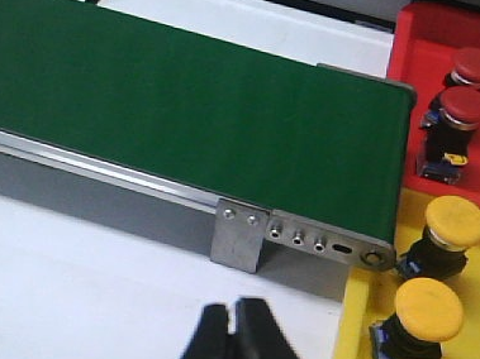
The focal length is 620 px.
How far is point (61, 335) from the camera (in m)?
0.390
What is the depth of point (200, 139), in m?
0.416
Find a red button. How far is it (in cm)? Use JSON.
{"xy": [467, 105], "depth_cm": 45.8}
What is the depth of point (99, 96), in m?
0.432
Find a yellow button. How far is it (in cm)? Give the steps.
Pixel: (428, 305)
Endpoints: (395, 310), (462, 310)
Size in pixels = 462 − 395 = 67 px
Physical size ≈ 3.6 cm
Distance = focal length × physical size ÷ size in pixels = 620 × 3.6 ÷ 67 = 33.3 cm
